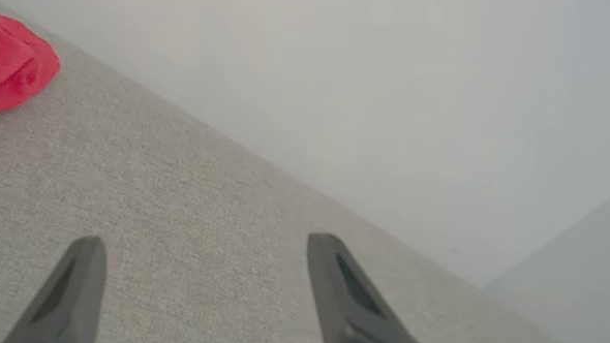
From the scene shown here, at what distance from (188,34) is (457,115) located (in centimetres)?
35.1

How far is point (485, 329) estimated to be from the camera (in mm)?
444

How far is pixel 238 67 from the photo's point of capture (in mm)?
585

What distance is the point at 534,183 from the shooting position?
77.7 centimetres

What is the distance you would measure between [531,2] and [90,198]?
21.33 inches

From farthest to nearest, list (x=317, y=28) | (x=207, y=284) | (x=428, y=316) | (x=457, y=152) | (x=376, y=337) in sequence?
(x=457, y=152), (x=317, y=28), (x=428, y=316), (x=207, y=284), (x=376, y=337)

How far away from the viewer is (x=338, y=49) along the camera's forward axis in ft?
1.95

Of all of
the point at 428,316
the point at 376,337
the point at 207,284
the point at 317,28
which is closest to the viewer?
the point at 376,337

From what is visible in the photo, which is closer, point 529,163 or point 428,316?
point 428,316

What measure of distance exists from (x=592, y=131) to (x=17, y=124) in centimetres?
71.5

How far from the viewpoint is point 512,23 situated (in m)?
0.61

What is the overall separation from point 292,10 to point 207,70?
11.6 cm

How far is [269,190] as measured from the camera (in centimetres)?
36.4

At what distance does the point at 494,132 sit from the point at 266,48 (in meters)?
0.33

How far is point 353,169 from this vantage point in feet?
2.32

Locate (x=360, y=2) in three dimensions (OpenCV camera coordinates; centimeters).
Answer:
(5.8, -18.2, 56.6)

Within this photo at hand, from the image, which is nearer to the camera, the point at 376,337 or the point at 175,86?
the point at 376,337

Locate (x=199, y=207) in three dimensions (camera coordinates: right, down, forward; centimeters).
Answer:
(-6.3, 2.2, 29.9)

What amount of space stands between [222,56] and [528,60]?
0.36m

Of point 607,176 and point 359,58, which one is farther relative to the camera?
point 607,176

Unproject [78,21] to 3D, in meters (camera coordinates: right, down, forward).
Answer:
(-0.243, -0.163, 0.516)

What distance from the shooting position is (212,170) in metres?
0.34

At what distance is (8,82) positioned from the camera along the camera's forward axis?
0.24m
